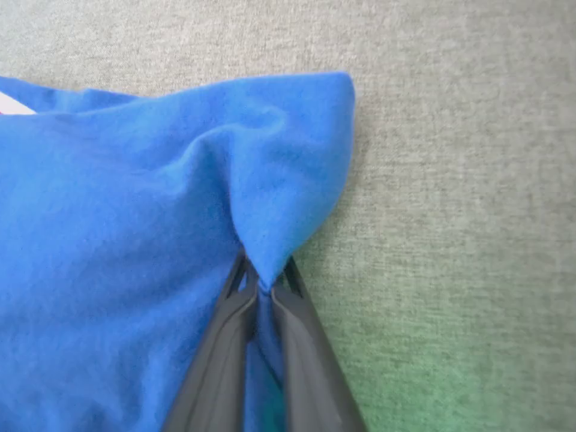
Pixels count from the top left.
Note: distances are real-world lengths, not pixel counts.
The spot at pixel (x=359, y=212) to the spot at pixel (x=548, y=106), how far?
=> approx. 75 mm
In this photo, does the spot at pixel (x=455, y=84) lie less than 60 mm from the point the shot was taken from? Reply YES or NO.
=> NO
What's the camera's distance to the spot at pixel (x=490, y=125)?
=> approx. 107 mm
